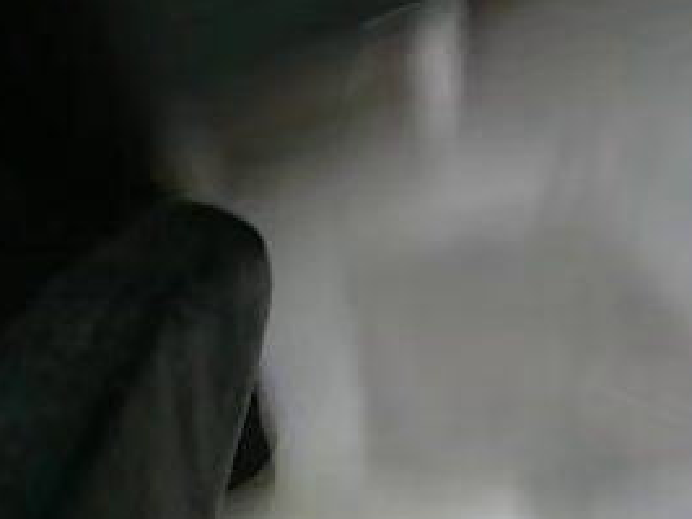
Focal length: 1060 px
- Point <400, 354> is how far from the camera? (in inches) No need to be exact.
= 33
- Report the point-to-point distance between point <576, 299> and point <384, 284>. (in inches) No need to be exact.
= 6
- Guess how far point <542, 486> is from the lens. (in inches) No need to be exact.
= 30
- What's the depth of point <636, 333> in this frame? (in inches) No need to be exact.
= 32
